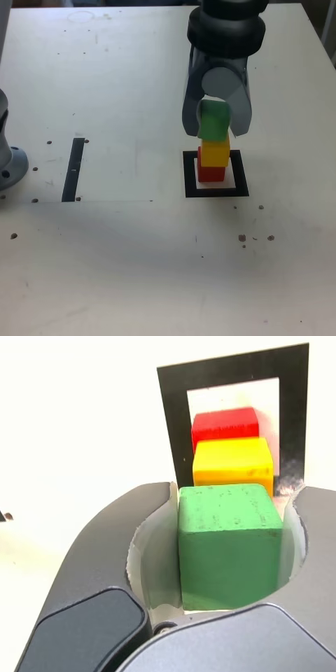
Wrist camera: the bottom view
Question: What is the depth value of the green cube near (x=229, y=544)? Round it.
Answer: Approximately 11 centimeters

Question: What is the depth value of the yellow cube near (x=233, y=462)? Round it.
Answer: Approximately 17 centimeters

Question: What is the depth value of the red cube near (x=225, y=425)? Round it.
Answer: Approximately 20 centimeters

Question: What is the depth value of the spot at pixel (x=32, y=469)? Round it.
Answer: Approximately 27 centimeters

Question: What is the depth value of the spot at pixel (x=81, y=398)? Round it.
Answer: Approximately 24 centimeters

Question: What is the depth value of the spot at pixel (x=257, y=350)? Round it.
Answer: Approximately 20 centimeters

